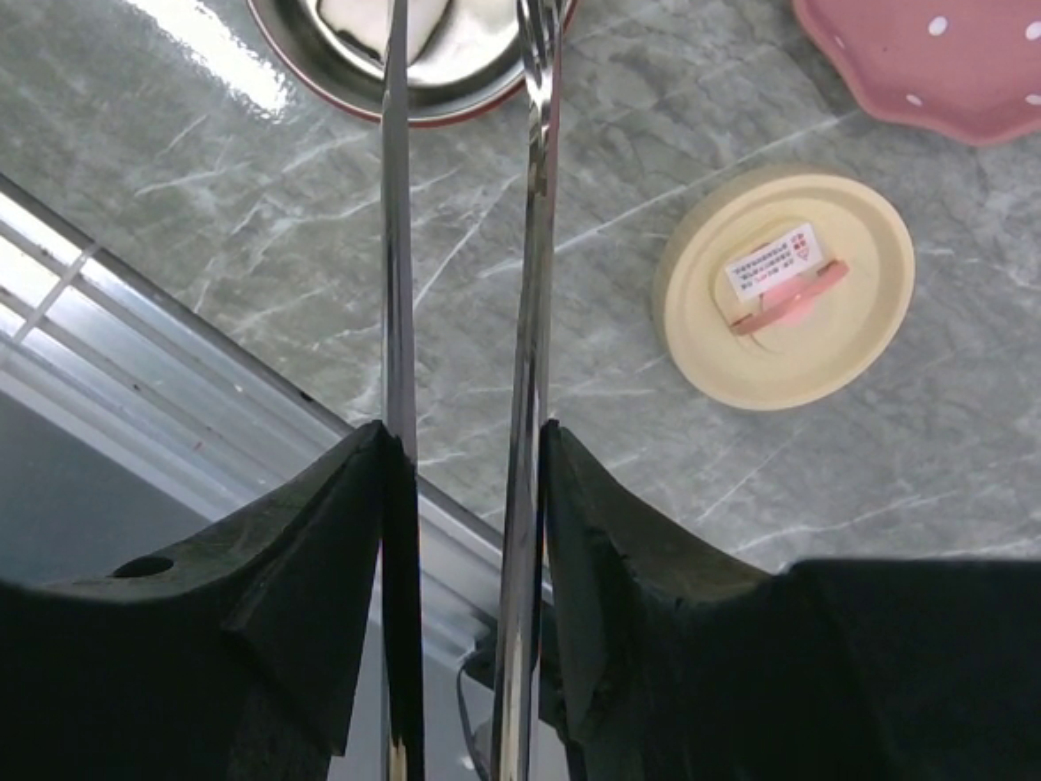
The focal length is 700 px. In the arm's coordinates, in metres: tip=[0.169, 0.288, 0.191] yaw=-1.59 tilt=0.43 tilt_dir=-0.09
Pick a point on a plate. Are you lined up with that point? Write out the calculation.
Plate: at (925, 18)
Going straight down, the gripper lands at: (466, 219)
Gap right in the picture: about 0.184 m
Gap up in the picture: about 0.082 m
Picture right, in the arm's axes = (cos(yaw), sin(yaw)) = (cos(-1.59), sin(-1.59)) = (-0.019, -1.000)
Picture up, in the arm's axes = (-sin(yaw), cos(yaw)) = (1.000, -0.019)
Move = gap right * picture right + gap up * picture up = 0.184 * (-0.019, -1.000) + 0.082 * (1.000, -0.019) = (0.079, -0.186) m
New position = tip + move = (0.169, 0.288) + (0.079, -0.186) = (0.248, 0.102) m
Length of the move = sqrt(0.079^2 + (-0.186)^2) = 0.202 m
Lined up (within 0.02 m)? 0.202 >= 0.02, so no
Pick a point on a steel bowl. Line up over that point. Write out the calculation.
Steel bowl: at (468, 68)
Going straight down, the gripper lands at: (466, 219)
Gap right in the picture: about 0.002 m
Gap up in the picture: about 0.064 m
Picture right, in the arm's axes = (cos(yaw), sin(yaw)) = (cos(-1.59), sin(-1.59)) = (-0.019, -1.000)
Picture up, in the arm's axes = (-sin(yaw), cos(yaw)) = (1.000, -0.019)
Move = gap right * picture right + gap up * picture up = 0.002 * (-0.019, -1.000) + 0.064 * (1.000, -0.019) = (0.064, -0.003) m
New position = tip + move = (0.169, 0.288) + (0.064, -0.003) = (0.233, 0.285) m
Length of the move = sqrt(0.064^2 + (-0.003)^2) = 0.064 m
Lined up already (within 0.02 m)? 0.064 >= 0.02, so no
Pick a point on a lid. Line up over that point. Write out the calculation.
Lid: at (783, 289)
Going straight down, the gripper lands at: (466, 219)
Gap right in the picture: about 0.143 m
Gap up in the picture: about -0.029 m
Picture right, in the arm's axes = (cos(yaw), sin(yaw)) = (cos(-1.59), sin(-1.59)) = (-0.019, -1.000)
Picture up, in the arm's axes = (-sin(yaw), cos(yaw)) = (1.000, -0.019)
Move = gap right * picture right + gap up * picture up = 0.143 * (-0.019, -1.000) + (-0.029) * (1.000, -0.019) = (-0.032, -0.142) m
New position = tip + move = (0.169, 0.288) + (-0.032, -0.142) = (0.137, 0.146) m
Length of the move = sqrt((-0.032)^2 + (-0.142)^2) = 0.146 m
Lined up already (within 0.02 m)? 0.146 >= 0.02, so no
